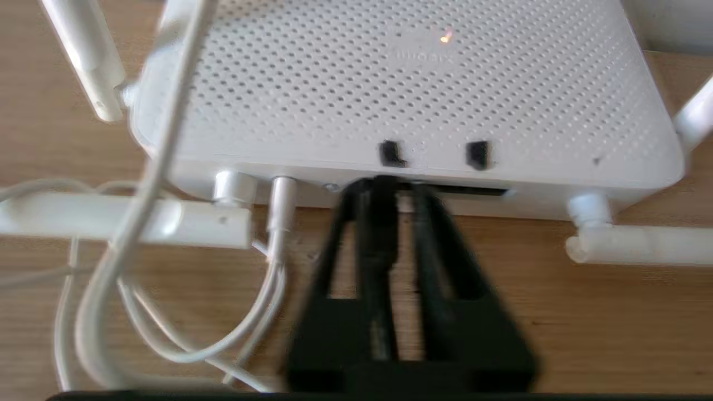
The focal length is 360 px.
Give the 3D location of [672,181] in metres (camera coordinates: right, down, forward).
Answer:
(0.113, -0.009, 0.129)

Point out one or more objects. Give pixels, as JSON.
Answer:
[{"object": "ethernet cable", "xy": [276, 245]}]

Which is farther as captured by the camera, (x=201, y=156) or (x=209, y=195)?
(x=209, y=195)

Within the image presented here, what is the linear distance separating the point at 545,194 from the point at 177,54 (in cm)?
14.3

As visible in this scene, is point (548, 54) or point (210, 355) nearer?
point (210, 355)

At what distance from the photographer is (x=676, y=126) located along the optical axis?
150mm

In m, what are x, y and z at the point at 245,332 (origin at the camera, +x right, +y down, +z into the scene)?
(-0.040, 0.044, 0.125)

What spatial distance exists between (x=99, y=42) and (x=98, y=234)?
6.4 centimetres

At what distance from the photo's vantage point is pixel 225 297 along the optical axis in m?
0.130

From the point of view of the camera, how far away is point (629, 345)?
138mm

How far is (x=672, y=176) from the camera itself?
129mm

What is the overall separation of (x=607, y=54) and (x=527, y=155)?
0.225 feet

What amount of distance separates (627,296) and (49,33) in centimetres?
28.6

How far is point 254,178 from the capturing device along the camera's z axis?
12.4 centimetres

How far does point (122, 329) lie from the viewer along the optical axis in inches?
4.80

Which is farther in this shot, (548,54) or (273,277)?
(548,54)

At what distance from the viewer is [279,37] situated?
0.134 meters

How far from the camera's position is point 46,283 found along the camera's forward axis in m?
0.126
